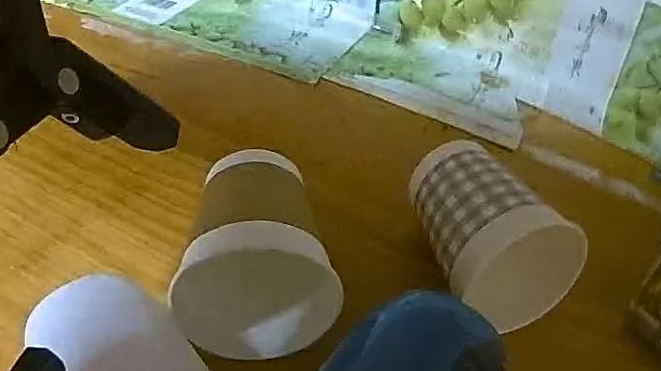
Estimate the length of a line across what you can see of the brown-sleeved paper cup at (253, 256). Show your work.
Actual span ≈ 6.4 cm
Edge pixels: (169, 287), (316, 233)
Apparent span = √((316 − 169)² + (287 − 233)²) = 157 px
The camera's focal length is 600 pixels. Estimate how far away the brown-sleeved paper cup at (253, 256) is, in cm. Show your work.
Depth = focal length × actual span ÷ apparent span = 600 × 6.4 ÷ 157 = 24.5 cm
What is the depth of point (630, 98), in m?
0.394
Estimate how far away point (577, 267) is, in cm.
25.7
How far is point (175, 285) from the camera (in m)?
0.239
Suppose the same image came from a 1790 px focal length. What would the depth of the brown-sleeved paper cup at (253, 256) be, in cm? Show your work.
Depth = focal length × actual span ÷ apparent span = 1790 × 6.4 ÷ 157 = 73.0 cm
